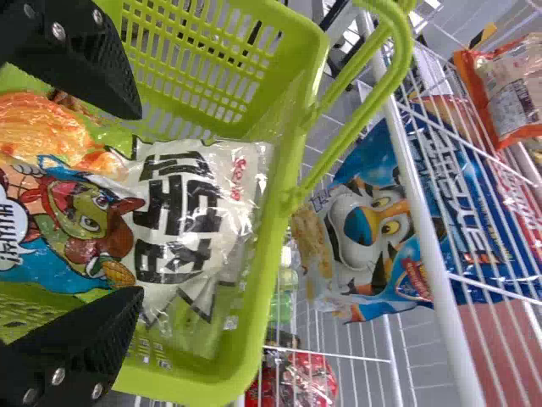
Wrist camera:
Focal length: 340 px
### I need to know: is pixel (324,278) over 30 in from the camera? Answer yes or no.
No.

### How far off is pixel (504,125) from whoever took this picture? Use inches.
14.5 in.

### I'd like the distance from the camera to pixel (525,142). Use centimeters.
43.0 cm.

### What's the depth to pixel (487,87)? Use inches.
15.5 in.

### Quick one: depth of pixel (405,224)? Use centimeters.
39.9 cm.

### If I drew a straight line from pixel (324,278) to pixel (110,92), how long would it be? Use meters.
0.375 m.

